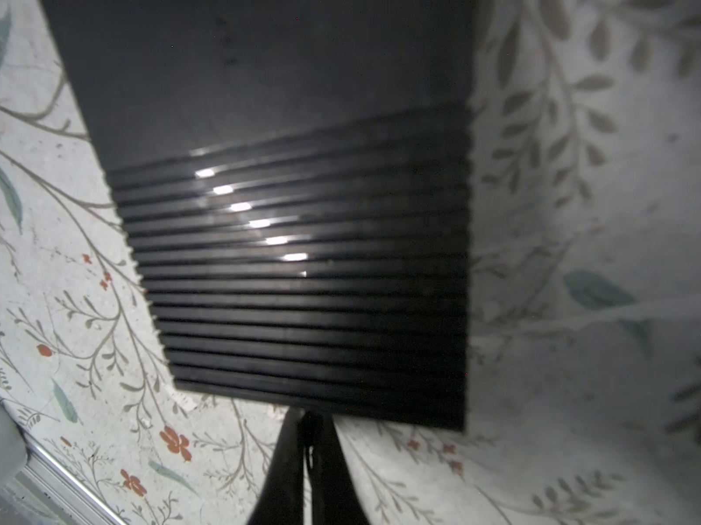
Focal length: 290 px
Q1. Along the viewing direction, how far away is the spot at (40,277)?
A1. 105mm

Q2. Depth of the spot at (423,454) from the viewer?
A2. 97mm

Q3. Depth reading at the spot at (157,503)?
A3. 156mm

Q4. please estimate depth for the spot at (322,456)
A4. 74mm

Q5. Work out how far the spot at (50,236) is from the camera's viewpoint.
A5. 96mm

